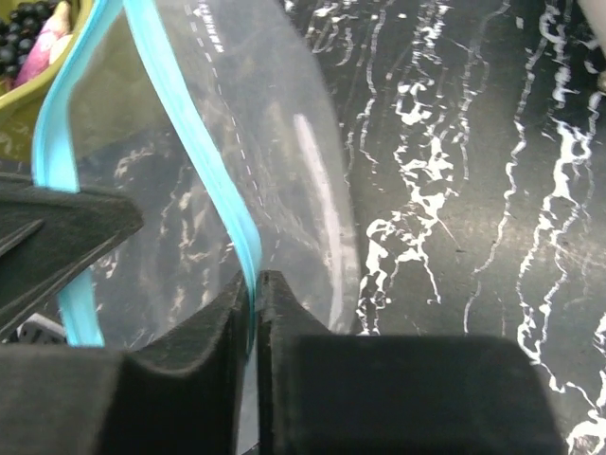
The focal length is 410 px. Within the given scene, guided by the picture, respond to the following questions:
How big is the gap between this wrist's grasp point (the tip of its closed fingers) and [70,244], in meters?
0.068

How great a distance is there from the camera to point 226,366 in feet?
0.278

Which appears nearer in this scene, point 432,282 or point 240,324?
point 240,324

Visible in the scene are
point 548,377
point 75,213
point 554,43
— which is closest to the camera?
point 75,213

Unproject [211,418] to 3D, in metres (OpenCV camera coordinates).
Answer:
(-0.015, 0.032, 0.067)

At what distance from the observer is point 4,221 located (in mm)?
130

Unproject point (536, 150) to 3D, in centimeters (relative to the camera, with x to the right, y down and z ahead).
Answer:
(19.4, -6.4, 35.4)

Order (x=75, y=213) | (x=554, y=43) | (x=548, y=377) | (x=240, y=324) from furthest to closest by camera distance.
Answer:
1. (x=554, y=43)
2. (x=548, y=377)
3. (x=75, y=213)
4. (x=240, y=324)

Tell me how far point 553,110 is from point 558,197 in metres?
0.073

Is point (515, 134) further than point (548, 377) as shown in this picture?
Yes

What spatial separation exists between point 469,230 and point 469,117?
10.1cm

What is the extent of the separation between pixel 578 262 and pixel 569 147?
0.305 feet

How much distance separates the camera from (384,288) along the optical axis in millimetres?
379

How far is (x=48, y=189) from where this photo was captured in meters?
0.139

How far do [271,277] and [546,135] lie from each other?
1.038ft

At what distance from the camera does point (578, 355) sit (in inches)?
12.92

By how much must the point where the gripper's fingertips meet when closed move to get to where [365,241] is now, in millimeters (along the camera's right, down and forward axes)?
(75, -6, 241)

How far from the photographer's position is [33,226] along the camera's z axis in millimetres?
134

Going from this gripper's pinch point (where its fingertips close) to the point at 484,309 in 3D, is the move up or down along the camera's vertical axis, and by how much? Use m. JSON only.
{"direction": "down", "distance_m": 0.050}

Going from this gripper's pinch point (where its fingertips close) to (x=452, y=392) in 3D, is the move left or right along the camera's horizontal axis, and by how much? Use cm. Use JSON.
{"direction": "right", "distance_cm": 3.0}

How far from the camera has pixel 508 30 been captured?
1.218 ft

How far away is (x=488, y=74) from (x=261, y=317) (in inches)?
14.07

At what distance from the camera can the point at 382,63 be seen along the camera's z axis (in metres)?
0.404

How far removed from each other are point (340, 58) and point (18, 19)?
16.21 inches

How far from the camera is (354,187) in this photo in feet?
1.306

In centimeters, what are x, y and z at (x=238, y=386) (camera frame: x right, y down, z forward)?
(-1.7, 4.1, 10.6)

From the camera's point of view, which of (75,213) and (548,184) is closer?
(75,213)
